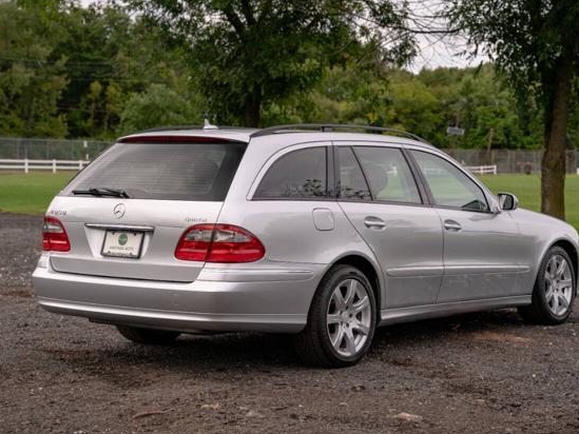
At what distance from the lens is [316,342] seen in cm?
719

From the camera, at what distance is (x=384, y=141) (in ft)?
27.3

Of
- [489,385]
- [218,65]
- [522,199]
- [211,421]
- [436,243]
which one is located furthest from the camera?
[522,199]

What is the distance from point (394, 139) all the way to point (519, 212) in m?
1.67

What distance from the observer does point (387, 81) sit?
24908 mm

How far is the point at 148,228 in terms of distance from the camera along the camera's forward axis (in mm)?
6983

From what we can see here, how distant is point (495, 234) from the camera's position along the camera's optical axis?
8.98 m

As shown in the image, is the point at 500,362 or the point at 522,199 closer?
the point at 500,362

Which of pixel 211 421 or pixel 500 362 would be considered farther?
pixel 500 362

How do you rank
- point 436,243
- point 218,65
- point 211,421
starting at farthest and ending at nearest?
point 218,65, point 436,243, point 211,421

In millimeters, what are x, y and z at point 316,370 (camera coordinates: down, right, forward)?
(1039, 186, 7311)

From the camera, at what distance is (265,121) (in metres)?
32.6

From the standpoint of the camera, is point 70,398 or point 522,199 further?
point 522,199

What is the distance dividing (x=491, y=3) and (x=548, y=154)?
3.17 m

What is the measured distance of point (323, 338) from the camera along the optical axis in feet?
23.6

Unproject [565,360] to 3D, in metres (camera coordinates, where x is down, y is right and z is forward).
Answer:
(1.04, 2.00, 7.79)

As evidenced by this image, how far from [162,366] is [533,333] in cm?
340

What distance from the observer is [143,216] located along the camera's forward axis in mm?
7010

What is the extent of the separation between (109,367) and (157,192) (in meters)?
1.26

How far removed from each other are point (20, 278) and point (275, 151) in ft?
21.4

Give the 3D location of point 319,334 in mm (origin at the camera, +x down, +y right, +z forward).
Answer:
(783, 197, 7194)

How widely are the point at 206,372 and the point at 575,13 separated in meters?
12.8

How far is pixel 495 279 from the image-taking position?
8950mm
